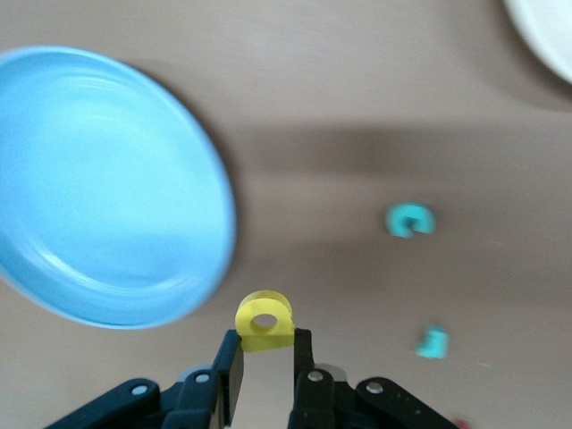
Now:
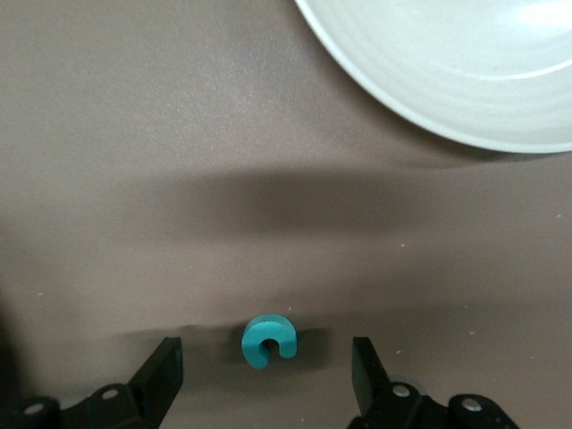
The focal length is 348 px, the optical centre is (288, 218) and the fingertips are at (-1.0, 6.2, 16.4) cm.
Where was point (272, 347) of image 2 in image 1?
[414, 223]
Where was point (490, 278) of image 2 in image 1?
out of view
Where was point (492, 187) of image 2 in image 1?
out of view
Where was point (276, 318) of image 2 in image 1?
[418, 205]
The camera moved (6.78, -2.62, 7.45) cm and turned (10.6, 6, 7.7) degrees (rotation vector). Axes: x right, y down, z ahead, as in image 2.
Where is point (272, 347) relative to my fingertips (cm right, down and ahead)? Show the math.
In image 1: (414, 223)
Lens distortion: small
Without the rotation = (414, 223) rotated by (-10.6, -6, -7.7) degrees = (380, 273)
Parallax in x = 380 - 272 = 108 px
Pixels from centre = 380 - 288 = 92 px
Depth = (focal length · move right - pixels from centre · move ahead) / parallax = (348 · 6.78 - 92 · 7.45) / 108 = (2359.44 - 685.4) / 108 = 1674.04 / 108 = 15.5 cm
Right of the camera = (x - centre x) · depth / focal length = (272 - 288) · 15.5 / 348 = -0.7 cm
Down from the camera = (y - centre y) · depth / focal length = (347 - 218) · 15.5 / 348 = 5.7 cm
Offset = (right, down, depth) - fingertips = (-0.7, 5.7, 15.5) - (-1.0, 6.2, 16.4) = (0.3, -0.5, -0.9) cm
Between the fingers? yes
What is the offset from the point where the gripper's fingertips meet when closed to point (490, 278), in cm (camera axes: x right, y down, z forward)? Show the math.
In image 1: out of view, so can't triangulate
Depth by eye ≈ 16.0 cm
Right of the camera = (x - centre x) · depth / focal length = (490 - 288) · 16.0 / 348 = 9.3 cm
Down from the camera = (y - centre y) · depth / focal length = (278 - 218) · 16.0 / 348 = 2.8 cm
Offset = (right, down, depth) - fingertips = (9.3, 2.8, 16.0) - (-1.0, 6.2, 16.4) = (10.3, -3.4, -0.4) cm
Between the fingers? no
